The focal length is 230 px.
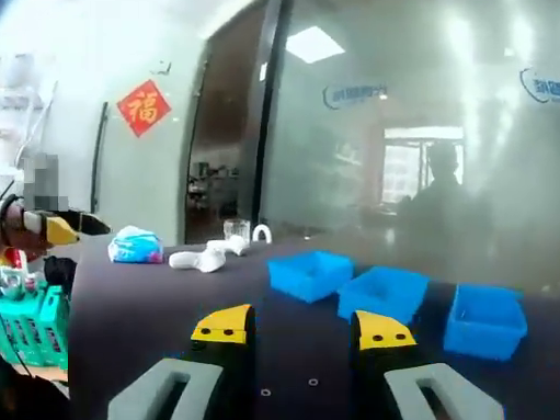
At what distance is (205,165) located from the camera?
1550mm

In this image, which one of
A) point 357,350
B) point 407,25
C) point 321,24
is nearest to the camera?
point 357,350

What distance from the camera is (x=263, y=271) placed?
548 millimetres

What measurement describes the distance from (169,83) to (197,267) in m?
1.605

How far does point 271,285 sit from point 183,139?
154.2 centimetres

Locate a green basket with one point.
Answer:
[22,315]

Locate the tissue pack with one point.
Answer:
[136, 248]

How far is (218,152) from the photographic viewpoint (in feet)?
4.644

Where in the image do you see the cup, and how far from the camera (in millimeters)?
(236, 229), 747 millimeters

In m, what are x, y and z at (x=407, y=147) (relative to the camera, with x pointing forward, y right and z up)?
(0.544, 0.341, 0.169)

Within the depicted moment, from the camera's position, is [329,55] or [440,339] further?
[329,55]

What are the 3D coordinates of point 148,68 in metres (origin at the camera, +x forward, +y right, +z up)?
(1.329, -1.054, 1.053)

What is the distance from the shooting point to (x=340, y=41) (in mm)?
676

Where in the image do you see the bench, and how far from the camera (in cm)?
(164,304), 32.8 cm

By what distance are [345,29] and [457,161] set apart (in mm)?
641

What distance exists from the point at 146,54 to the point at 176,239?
149.2 cm

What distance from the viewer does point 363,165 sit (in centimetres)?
64.7

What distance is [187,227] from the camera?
1729 mm

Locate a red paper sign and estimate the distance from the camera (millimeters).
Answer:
(143,106), 1379 millimeters

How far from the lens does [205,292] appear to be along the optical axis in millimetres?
399

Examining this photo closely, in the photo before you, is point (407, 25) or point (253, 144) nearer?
point (407, 25)

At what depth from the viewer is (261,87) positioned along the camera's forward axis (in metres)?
0.925
